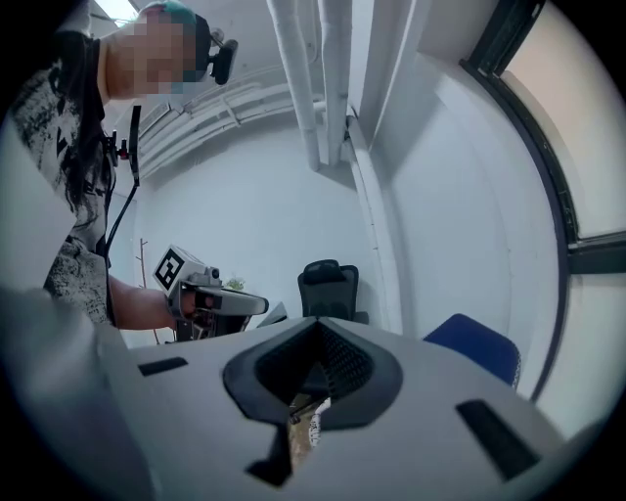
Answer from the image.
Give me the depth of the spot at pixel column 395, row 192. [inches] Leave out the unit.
36.6
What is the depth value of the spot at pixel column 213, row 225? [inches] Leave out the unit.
59.4
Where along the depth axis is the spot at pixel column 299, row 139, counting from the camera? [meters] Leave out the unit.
1.503
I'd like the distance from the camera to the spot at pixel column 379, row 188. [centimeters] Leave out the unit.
82.1
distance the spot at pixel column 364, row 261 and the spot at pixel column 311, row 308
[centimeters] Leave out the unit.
63.3
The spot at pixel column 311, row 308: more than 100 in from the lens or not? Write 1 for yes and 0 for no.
0
